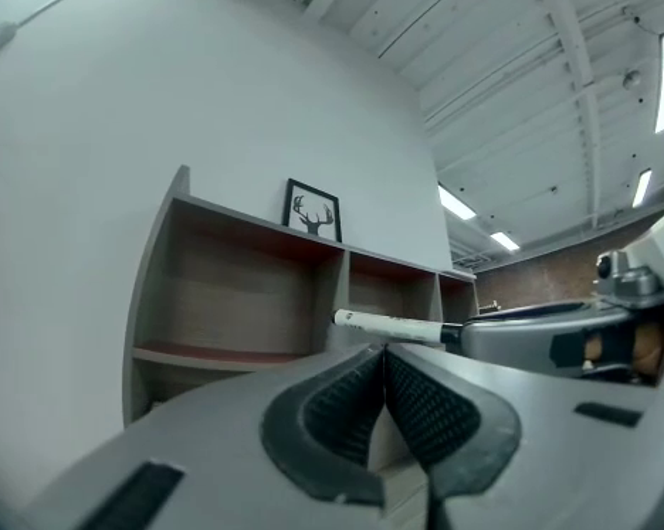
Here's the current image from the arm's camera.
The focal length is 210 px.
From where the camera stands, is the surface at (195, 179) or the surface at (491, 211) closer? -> surface at (195, 179)
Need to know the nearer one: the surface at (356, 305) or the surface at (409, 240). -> surface at (356, 305)
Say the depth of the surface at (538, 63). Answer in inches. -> 27.8
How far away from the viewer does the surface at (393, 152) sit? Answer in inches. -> 33.5
